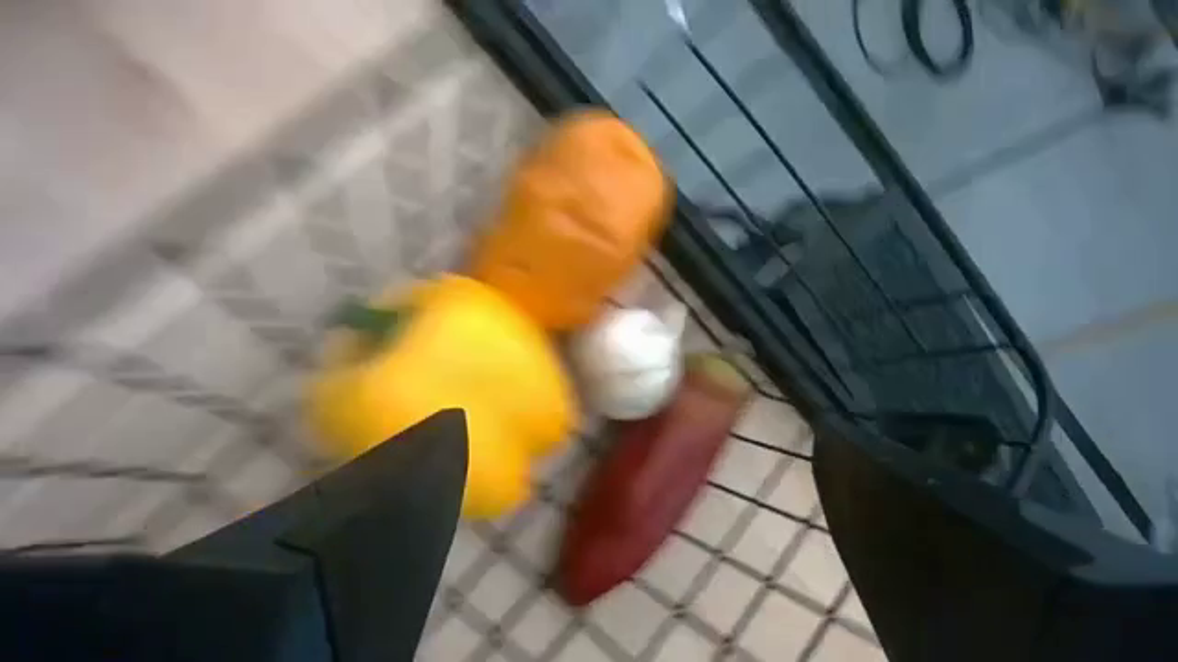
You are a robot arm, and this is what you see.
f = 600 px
**Hey, can you tell me if the garlic is wider than 59 millimetres?
A: No
B: Yes**
A

**camera frame: the location of the red chilli at x=643, y=488 relative to the garlic at x=626, y=359, as left/right, up/down, forward/back distances?
A: 8 millimetres right, 53 millimetres up and 18 millimetres forward
B: 8 millimetres right, 53 millimetres down and 18 millimetres forward**
B

**To put the yellow pepper where the red chilli is, should it go right or left in the photo?
A: right
B: left**
A

**With the yellow pepper as the fixed target, is the red chilli moved down or up in the image?
A: down
B: up**
B

